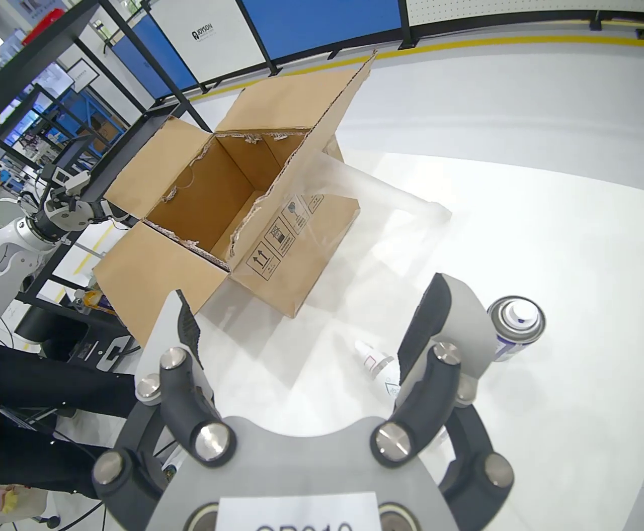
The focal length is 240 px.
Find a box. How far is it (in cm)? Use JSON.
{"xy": [215, 203], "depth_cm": 53.6}
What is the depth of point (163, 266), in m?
0.321
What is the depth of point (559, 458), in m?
0.205
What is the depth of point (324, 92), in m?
0.356
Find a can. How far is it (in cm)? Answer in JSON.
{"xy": [517, 318], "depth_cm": 18.3}
